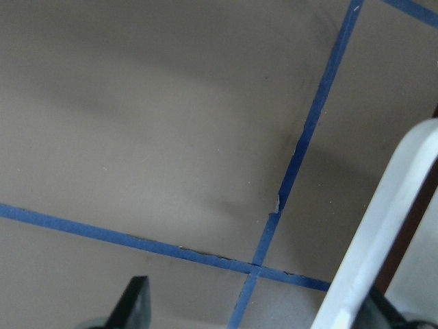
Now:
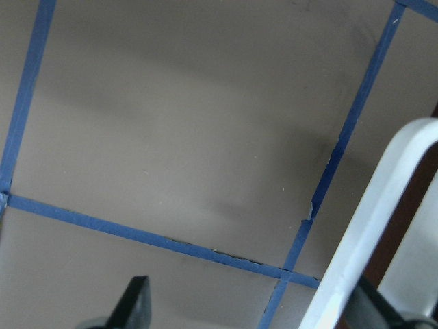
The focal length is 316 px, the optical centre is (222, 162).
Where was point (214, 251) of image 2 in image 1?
[180, 247]
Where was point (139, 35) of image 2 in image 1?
[90, 25]
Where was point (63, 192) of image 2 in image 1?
[18, 191]
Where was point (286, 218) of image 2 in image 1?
[253, 212]
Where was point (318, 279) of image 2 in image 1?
[289, 274]
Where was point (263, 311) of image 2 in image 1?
[234, 307]
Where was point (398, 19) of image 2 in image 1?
[359, 6]
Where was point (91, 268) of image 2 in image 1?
[51, 269]
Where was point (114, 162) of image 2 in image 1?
[70, 159]
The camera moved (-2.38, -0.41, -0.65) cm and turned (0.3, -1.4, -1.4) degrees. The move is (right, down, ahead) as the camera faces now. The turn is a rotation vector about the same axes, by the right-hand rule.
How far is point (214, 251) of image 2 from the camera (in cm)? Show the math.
Match in image 1: (180, 247)
Lens distortion: small
With the camera's turn undone = (180, 247) rotated by (-0.3, 1.4, 1.4) degrees = (186, 248)
Disparity in x = 186 - 214 = -28 px
Pixels from centre = 186 - 222 = -36 px
Depth = (focal length * move right - pixels from centre * move ahead) / disparity = (316 * (-2.38) - (-36) * (-0.65)) / (-28) = (-752.08 - 23.4) / (-28) = -775.48 / (-28) = 27.7 cm
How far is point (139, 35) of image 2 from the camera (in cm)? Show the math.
Match in image 1: (90, 25)
Lens distortion: small
With the camera's turn undone = (90, 25) rotated by (-0.3, 1.4, 1.4) degrees = (103, 25)
Disparity in x = 103 - 139 = -36 px
Pixels from centre = 103 - 222 = -119 px
Depth = (focal length * move right - pixels from centre * move ahead) / disparity = (316 * (-2.38) - (-119) * (-0.65)) / (-36) = (-752.08 - 77.35) / (-36) = -829.43 / (-36) = 23.0 cm
